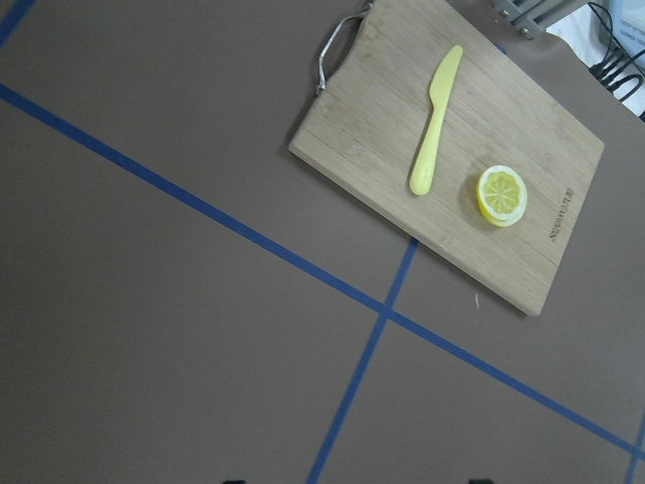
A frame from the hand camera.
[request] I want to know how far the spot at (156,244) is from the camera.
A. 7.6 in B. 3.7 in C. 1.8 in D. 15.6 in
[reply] D. 15.6 in
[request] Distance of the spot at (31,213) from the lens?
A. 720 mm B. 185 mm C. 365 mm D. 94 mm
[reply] C. 365 mm
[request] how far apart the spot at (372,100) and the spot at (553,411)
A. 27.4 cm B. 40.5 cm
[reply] B. 40.5 cm
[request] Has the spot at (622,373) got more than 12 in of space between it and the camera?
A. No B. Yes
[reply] B. Yes
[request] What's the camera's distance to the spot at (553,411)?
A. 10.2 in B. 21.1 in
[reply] B. 21.1 in
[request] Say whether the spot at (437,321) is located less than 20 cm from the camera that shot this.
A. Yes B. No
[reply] B. No
